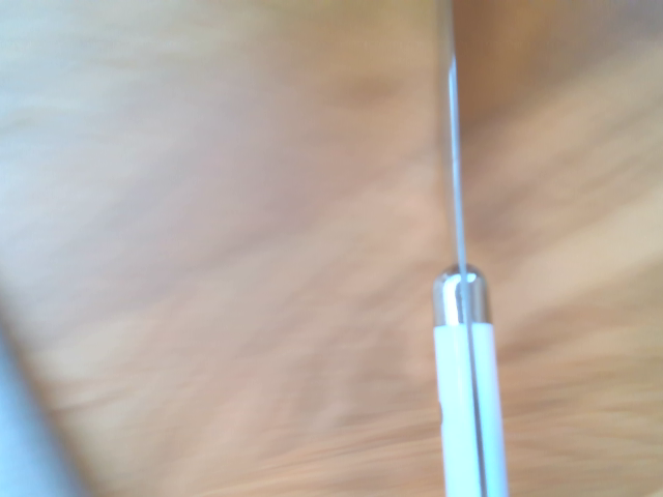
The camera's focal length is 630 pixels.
measured depth of point 250,382 (millimeters) = 152
depth at point 402,213 (millimeters) = 153
range to point 127,391 (millimeters) = 152
point 96,348 camera range (millimeters) = 153
camera range to point 265,163 (millimeters) = 154
depth of point 579,202 (millimeters) = 154
range to point 415,345 (millimeters) = 152
range point 402,213 to point 415,345 (millimeters) = 32
